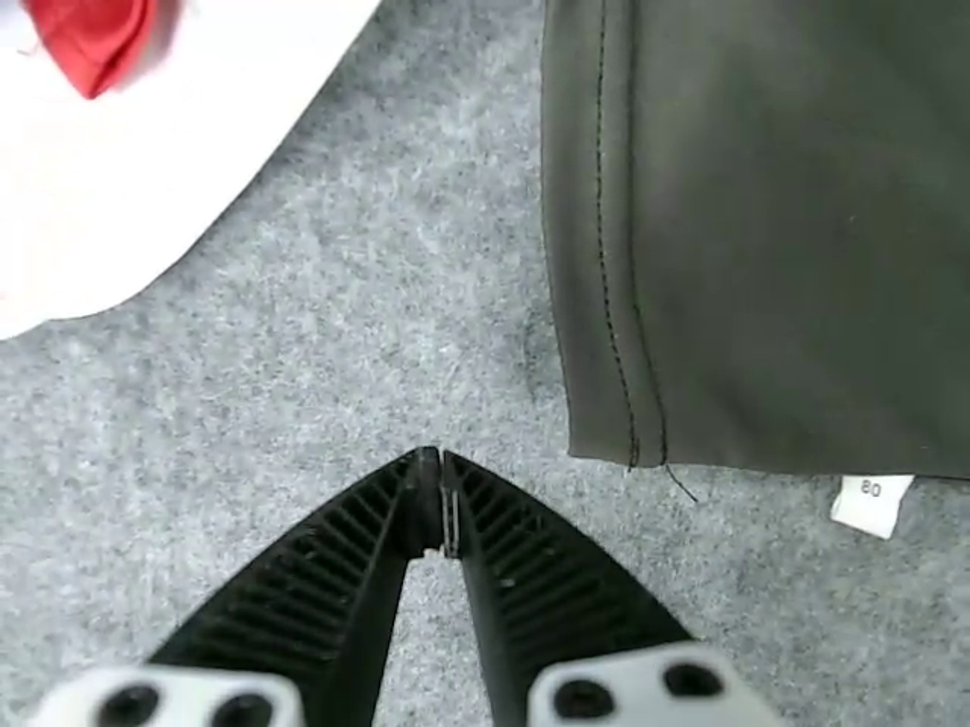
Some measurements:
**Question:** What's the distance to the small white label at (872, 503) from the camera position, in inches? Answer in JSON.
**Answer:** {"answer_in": 6.5}

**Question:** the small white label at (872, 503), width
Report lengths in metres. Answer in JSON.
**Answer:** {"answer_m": 0.015}

